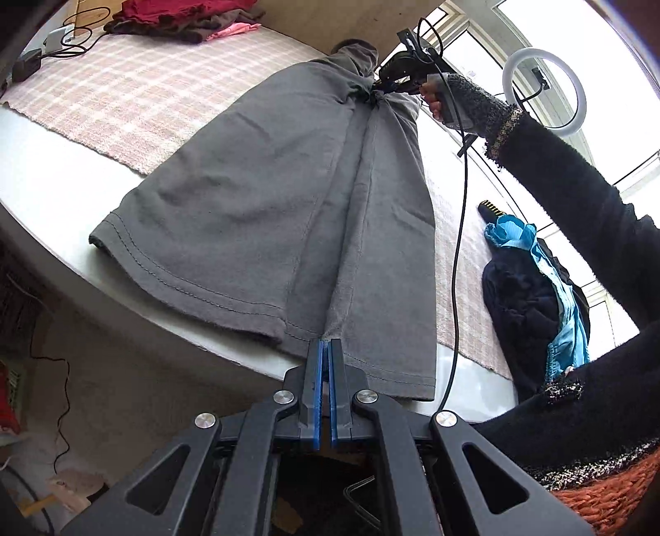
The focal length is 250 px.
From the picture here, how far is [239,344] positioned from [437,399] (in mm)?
180

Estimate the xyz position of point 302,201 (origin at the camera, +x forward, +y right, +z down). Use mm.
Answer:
(184, -20, -57)

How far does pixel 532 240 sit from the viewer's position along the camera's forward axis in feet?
1.08

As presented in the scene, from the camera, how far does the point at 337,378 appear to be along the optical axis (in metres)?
0.09

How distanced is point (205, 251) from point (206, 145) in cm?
8.3

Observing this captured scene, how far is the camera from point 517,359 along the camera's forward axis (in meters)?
0.29

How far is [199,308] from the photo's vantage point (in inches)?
4.86

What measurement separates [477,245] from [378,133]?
0.25m

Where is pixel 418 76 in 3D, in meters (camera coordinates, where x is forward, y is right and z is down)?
(0.248, 0.123, -0.274)

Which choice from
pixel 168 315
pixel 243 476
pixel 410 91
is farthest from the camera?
pixel 410 91

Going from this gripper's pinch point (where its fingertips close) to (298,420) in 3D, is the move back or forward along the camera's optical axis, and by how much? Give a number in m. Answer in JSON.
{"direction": "back", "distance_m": 0.063}

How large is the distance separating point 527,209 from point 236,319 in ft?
3.73

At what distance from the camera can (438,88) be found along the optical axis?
231 millimetres

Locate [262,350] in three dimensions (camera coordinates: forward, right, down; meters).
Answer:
(0.142, -0.039, 0.043)

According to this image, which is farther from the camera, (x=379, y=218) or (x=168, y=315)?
(x=379, y=218)

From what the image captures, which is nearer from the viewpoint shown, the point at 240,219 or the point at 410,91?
the point at 240,219

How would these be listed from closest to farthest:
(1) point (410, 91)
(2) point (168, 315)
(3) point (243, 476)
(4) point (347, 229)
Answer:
(3) point (243, 476), (2) point (168, 315), (4) point (347, 229), (1) point (410, 91)

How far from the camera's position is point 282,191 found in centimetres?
17.7

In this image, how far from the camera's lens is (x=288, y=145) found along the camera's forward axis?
7.71 inches

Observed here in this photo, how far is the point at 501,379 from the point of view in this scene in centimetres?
27.8

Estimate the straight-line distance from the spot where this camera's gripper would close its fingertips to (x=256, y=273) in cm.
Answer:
6.0

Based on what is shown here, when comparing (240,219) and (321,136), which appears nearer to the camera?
(240,219)

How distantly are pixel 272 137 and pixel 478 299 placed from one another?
320 millimetres

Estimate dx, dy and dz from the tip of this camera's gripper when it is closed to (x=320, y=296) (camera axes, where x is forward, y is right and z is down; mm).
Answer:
(34, -5, -22)

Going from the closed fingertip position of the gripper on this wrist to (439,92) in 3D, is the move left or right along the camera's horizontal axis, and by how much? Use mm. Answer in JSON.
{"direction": "right", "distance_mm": 139}

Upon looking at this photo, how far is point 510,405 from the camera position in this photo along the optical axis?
27.5cm

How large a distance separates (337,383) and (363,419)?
0.063 ft
